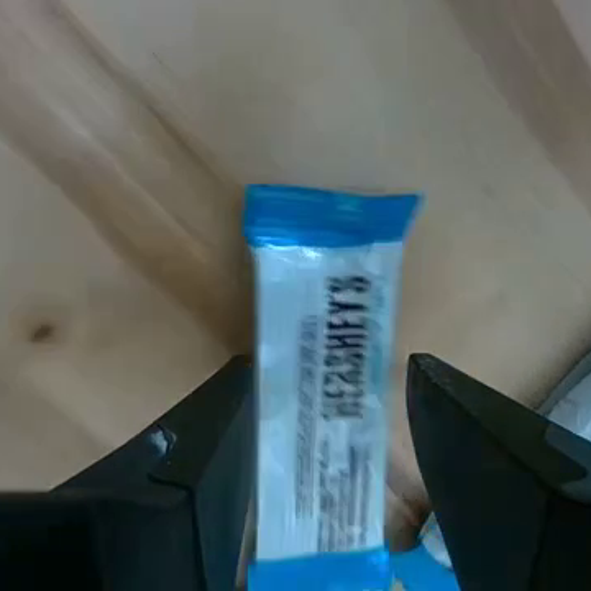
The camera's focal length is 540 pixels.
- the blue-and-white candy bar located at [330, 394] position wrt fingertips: 0.4 centimetres to the left / 0.1 centimetres down / 0.2 centimetres back
